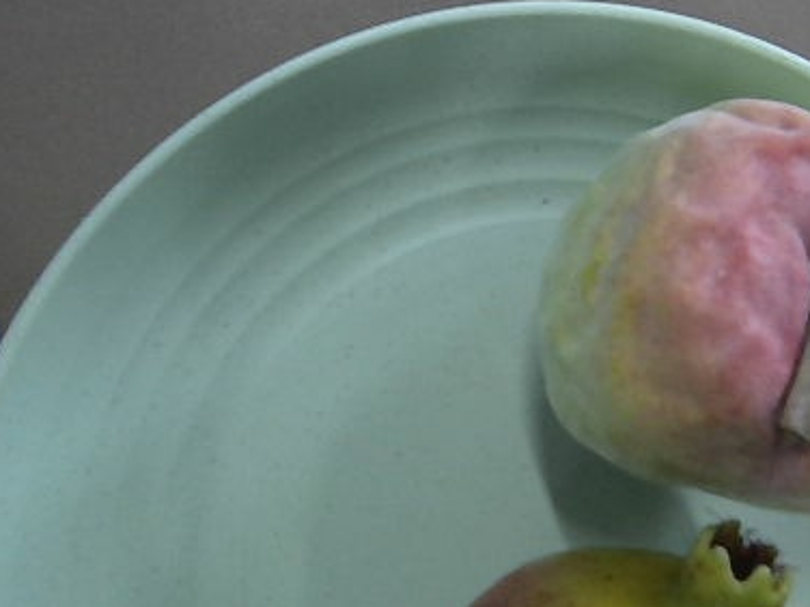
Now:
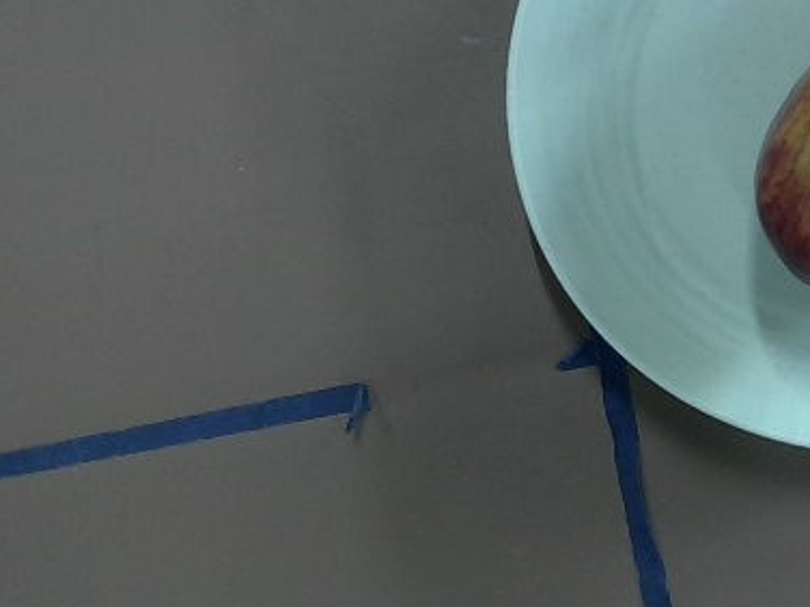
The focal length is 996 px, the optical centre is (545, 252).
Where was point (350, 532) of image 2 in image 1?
out of view
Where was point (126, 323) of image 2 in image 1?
out of view
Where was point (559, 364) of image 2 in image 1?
out of view
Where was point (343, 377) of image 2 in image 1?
out of view
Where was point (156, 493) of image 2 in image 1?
out of view
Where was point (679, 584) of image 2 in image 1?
out of view
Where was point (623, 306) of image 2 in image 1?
out of view
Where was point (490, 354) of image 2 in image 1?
out of view
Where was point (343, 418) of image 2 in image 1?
out of view
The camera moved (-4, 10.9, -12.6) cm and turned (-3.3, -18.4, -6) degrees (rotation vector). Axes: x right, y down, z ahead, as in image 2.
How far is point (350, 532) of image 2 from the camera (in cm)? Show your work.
Match in image 1: out of view, so can't triangulate
Estimated depth ≈ 36.7 cm
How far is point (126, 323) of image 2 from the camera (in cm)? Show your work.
Match in image 1: out of view, so can't triangulate
Estimated depth ≈ 38.4 cm
